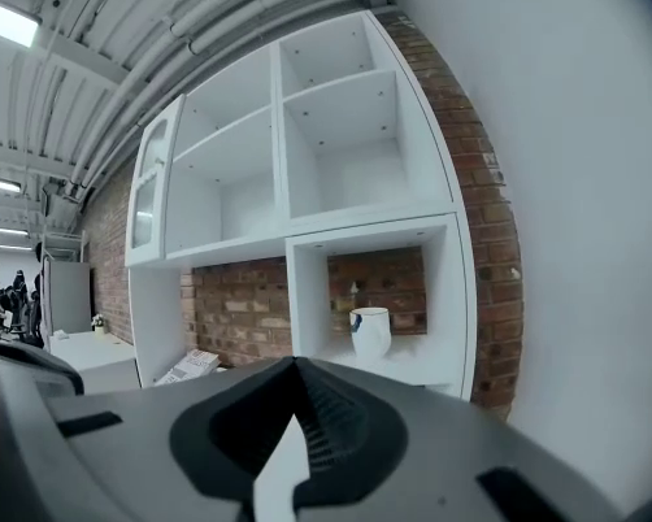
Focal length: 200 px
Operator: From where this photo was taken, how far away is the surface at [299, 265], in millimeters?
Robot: 365
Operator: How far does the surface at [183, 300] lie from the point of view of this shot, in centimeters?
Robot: 84.5
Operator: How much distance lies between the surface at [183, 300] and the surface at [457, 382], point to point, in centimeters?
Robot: 111.2
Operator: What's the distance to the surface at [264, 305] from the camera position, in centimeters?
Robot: 71.2
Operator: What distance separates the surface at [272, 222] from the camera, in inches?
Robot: 25.2
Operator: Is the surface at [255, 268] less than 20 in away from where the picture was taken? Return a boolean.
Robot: false
